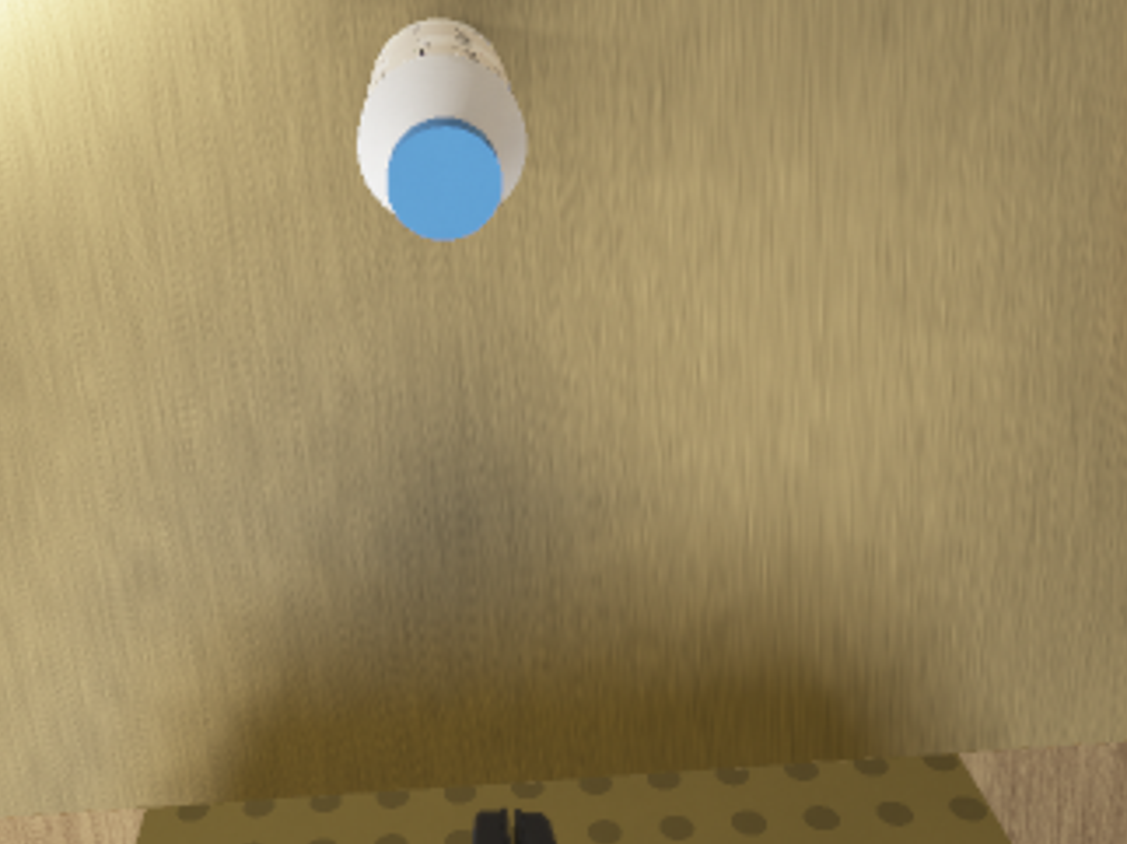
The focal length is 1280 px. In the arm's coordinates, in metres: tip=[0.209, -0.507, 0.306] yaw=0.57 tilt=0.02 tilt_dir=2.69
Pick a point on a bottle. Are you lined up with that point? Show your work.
Bottle: pixel (442, 152)
Where the gripper would land: (456, 223)
Gap right in the picture ~ -0.006 m
Gap up in the picture ~ 0.029 m
Picture right, in the arm's axes = (cos(yaw), sin(yaw)) = (cos(0.57), sin(0.57)) = (0.842, 0.540)
Picture up, in the arm's axes = (-sin(yaw), cos(yaw)) = (-0.540, 0.842)
Move = gap right * picture right + gap up * picture up = -0.006 * (0.842, 0.540) + 0.029 * (-0.540, 0.842) = (-0.021, 0.021) m
Target = tip + move = (0.209, -0.507) + (-0.021, 0.021) = (0.188, -0.486) m
Distance to move = sqrt((-0.021)**2 + 0.021**2) = 0.030 m
Lined up (within 0.02 m)? 0.030 >= 0.02, so no
